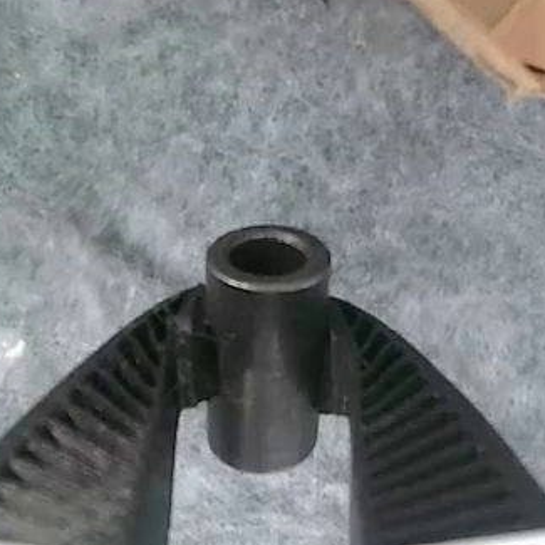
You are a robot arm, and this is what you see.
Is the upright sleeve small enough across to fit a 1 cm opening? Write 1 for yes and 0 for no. 0
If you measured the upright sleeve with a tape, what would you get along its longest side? 3.9 cm
